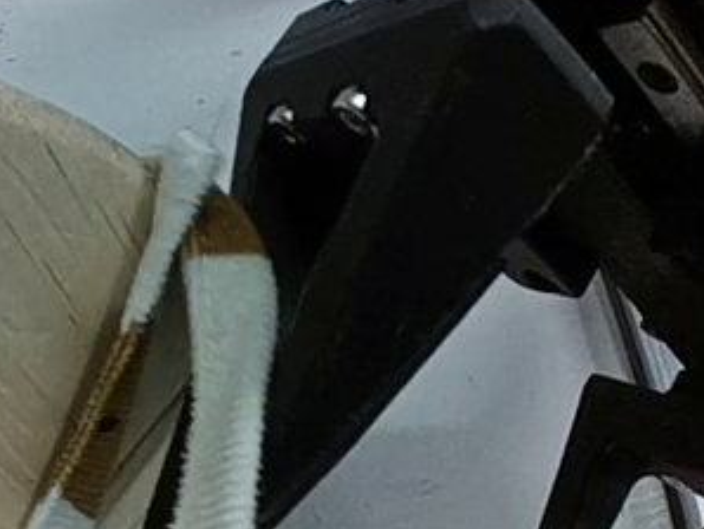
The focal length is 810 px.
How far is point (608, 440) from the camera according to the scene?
6.49 inches

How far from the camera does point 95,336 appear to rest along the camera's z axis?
0.108 metres

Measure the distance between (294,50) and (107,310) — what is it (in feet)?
0.161

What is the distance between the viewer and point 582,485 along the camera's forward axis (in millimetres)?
161

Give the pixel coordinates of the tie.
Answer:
(204, 454)

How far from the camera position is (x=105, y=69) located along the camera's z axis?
0.404m

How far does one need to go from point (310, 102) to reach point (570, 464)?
99 mm

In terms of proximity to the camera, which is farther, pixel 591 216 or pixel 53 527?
pixel 591 216

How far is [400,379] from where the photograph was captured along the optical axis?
0.094 m

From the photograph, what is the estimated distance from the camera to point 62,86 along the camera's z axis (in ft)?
1.322

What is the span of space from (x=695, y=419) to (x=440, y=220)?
93 mm

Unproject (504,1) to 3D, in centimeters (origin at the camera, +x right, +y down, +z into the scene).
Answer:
(1.7, -2.8, 8.4)

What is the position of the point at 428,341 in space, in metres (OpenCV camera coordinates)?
(0.009, 0.009, 0.092)

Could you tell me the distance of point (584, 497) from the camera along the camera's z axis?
0.159 m

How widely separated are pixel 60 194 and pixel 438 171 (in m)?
0.046

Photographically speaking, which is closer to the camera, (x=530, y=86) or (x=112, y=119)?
(x=530, y=86)

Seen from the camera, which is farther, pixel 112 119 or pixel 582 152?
pixel 112 119

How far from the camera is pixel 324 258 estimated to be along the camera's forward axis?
94mm
